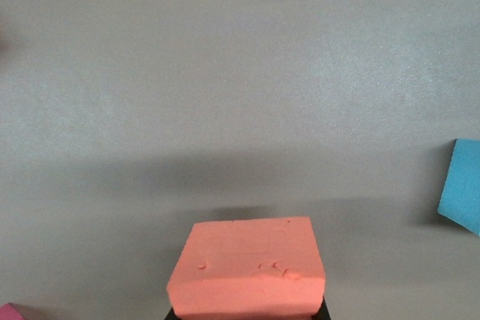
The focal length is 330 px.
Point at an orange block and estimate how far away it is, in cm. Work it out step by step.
Pixel: (246, 285)
Endpoints: (171, 302), (321, 302)
Size in the image = 321 - 171 = 150 px
Real size ≈ 5.8 cm
Distance = focal length * real size / size in the image = 330 * 5.8 / 150 = 12.8 cm
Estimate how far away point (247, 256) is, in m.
0.140
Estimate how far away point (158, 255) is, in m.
0.273
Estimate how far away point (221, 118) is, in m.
0.251
